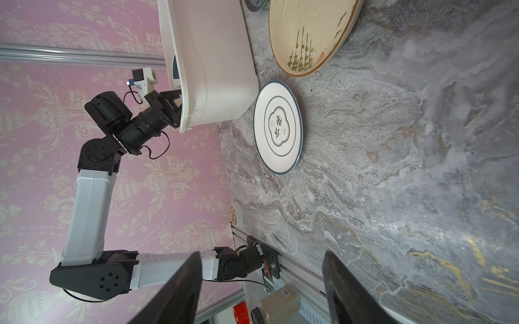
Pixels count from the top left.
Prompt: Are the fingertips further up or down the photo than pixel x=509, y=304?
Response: Up

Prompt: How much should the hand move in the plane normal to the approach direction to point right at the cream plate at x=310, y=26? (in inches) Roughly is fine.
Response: Right 3 inches and up 5 inches

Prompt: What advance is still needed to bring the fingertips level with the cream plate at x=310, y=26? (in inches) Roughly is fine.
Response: 10 inches

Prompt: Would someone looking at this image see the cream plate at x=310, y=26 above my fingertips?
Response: Yep

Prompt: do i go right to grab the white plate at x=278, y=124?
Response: Yep

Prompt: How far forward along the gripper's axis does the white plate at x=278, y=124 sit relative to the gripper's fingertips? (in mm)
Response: 319 millimeters

